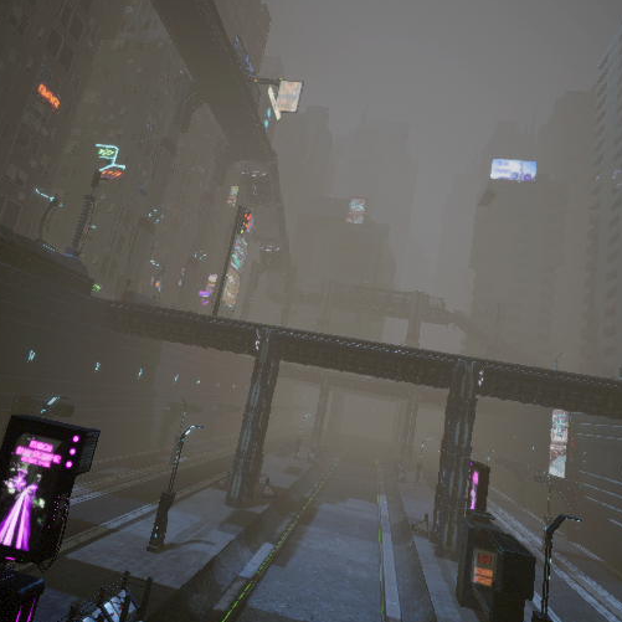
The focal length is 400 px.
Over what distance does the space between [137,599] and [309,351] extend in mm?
16237

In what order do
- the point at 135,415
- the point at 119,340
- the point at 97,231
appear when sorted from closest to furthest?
the point at 119,340 → the point at 135,415 → the point at 97,231

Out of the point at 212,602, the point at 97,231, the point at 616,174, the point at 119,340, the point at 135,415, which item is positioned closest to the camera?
the point at 212,602

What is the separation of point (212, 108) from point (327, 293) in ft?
123

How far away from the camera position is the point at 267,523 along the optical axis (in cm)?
2587

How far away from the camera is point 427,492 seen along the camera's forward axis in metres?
43.3

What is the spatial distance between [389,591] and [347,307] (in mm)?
61424

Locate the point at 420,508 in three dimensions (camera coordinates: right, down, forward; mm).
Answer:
(9860, 17828, 34998)

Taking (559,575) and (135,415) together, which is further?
(135,415)

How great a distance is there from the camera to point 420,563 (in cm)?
2188

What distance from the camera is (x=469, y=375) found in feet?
88.8

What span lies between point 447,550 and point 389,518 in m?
7.10

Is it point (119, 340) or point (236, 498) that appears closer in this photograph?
point (236, 498)

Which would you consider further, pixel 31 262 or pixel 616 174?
pixel 616 174

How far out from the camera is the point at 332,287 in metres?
75.5

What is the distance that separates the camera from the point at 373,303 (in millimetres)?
75342

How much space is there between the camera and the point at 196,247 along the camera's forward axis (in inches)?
2014

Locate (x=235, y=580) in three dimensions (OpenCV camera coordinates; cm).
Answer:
(-328, 1174, 1697)

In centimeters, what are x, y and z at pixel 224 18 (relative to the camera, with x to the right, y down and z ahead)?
(-1315, -4444, 6221)

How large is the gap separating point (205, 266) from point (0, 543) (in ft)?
188

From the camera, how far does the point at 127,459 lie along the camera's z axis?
33358mm

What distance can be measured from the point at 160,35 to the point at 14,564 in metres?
54.7

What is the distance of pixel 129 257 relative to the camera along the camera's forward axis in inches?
1544
